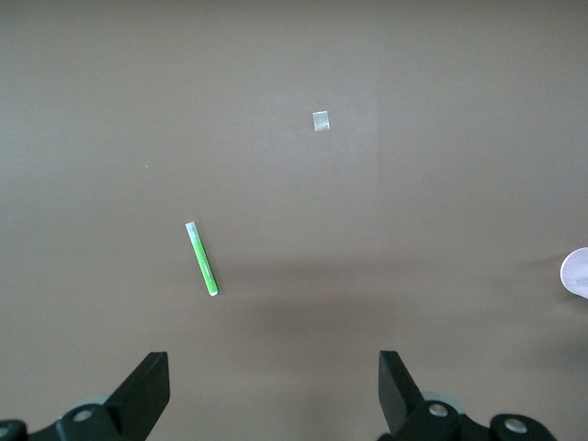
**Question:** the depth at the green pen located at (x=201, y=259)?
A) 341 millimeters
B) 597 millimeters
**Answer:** B

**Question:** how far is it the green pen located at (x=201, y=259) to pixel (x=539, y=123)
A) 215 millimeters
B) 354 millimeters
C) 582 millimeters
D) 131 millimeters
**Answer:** C

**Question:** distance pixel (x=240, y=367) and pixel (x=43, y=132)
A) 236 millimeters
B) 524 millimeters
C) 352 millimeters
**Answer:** B

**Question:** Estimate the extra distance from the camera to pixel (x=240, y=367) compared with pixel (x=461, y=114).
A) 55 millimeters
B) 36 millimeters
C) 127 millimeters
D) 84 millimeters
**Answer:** D

